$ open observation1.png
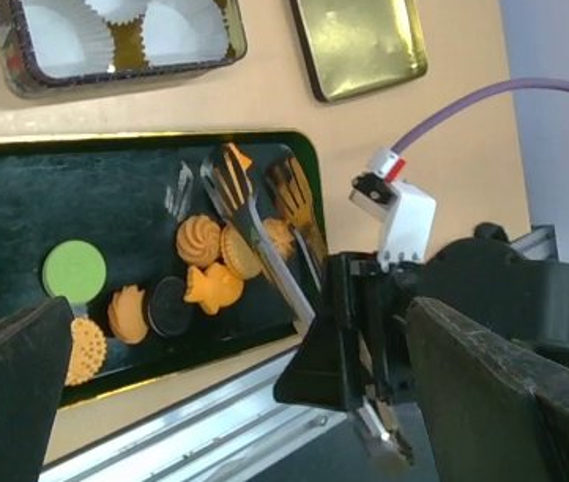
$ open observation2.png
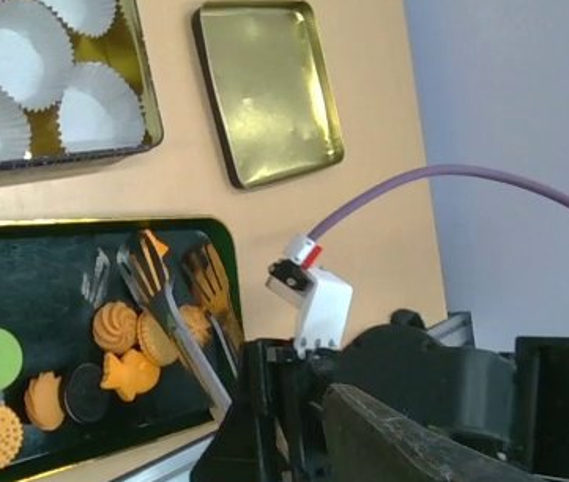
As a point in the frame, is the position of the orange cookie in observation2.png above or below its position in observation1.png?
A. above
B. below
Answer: B
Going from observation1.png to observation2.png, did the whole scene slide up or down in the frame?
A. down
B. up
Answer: A
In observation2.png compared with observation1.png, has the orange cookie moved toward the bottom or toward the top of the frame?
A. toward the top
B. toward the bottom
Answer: B
